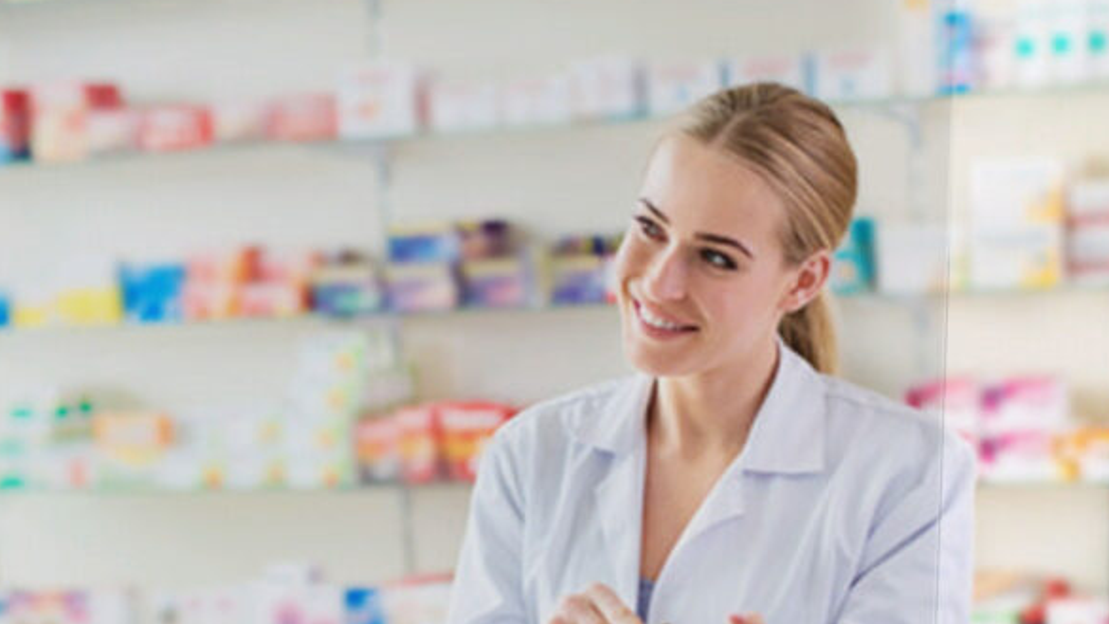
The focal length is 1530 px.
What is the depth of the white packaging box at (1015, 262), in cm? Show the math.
Endpoints: (968, 259), (1063, 256)
Actual size ≈ 17.4 cm
Size in pixels = √((1063 - 968)² + (259 - 256)²) = 95 px
Distance = focal length × actual size / size in pixels = 1530 × 17.4 / 95 = 280.2 cm
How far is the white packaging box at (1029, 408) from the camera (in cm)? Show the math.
Endpoints: (977, 408), (1070, 401)
Actual size ≈ 17.1 cm
Size in pixels = √((1070 - 977)² + (408 - 401)²) = 93 px
Distance = focal length × actual size / size in pixels = 1530 × 17.1 / 93 = 281.3 cm
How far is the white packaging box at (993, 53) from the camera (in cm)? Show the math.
Endpoints: (995, 16), (996, 90)
Actual size ≈ 13.7 cm
Size in pixels = √((996 - 995)² + (90 - 16)²) = 74 px
Distance = focal length × actual size / size in pixels = 1530 × 13.7 / 74 = 283.3 cm
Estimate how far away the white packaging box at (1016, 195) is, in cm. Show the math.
Endpoints: (969, 195), (1064, 195)
Actual size ≈ 17.5 cm
Size in pixels = 1064 - 969 = 95 px
Distance = focal length × actual size / size in pixels = 1530 × 17.5 / 95 = 281.8 cm
